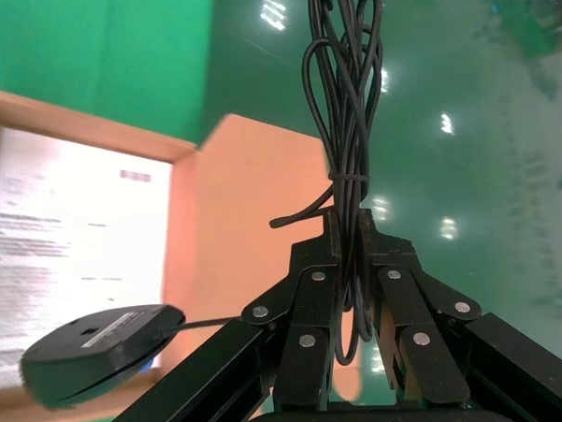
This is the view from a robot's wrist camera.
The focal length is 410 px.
Please report the distance between the lens and the box located at (231, 187). Report lengths in centimetres. Tell me briefly.
About 47.5 centimetres.
Give me the range from the camera to the surface at (117, 201). Report lengths in centimetres. Answer in a sentence.
The surface at (117, 201) sits about 43.8 centimetres away.
In this picture, how far from the camera is the surface at (39, 225), in centimetres? Answer in a sentence.
Its depth is about 39.0 centimetres.
Depth estimate for the surface at (121, 12), please. Report lengths in centimetres. Answer in a sentence.
It's roughly 46.6 centimetres from the lens.
Is the surface at (87, 217) at less than 30 centimetres from the camera?
nope
quick q: the surface at (51, 18) farther from cam than the surface at (184, 88)?
nope
Let me know the depth of the surface at (194, 182). Report lengths in centimetres. Tell me briefly.
Depth: 45.2 centimetres.
